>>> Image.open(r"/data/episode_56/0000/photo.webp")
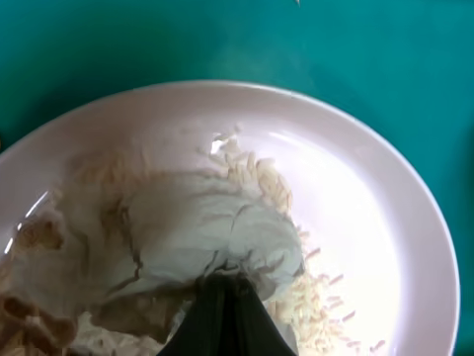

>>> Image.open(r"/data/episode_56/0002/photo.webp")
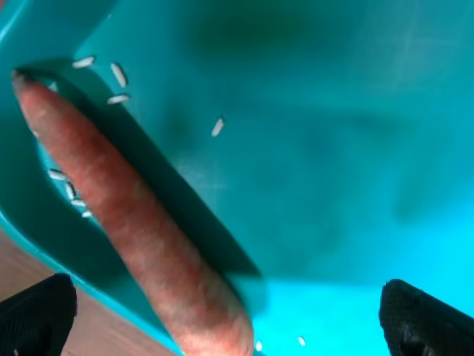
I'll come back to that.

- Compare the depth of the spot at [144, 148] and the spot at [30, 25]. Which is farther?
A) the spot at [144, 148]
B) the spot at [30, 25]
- A)
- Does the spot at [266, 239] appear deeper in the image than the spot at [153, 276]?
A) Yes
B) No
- A)
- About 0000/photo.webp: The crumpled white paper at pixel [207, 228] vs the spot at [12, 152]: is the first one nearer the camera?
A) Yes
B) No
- B)
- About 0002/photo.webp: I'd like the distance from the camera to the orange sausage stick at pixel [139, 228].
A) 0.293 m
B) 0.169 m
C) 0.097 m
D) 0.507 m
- C)
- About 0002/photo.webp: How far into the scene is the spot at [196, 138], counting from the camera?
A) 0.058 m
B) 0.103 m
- B)
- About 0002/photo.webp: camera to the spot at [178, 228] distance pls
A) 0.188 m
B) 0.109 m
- B)
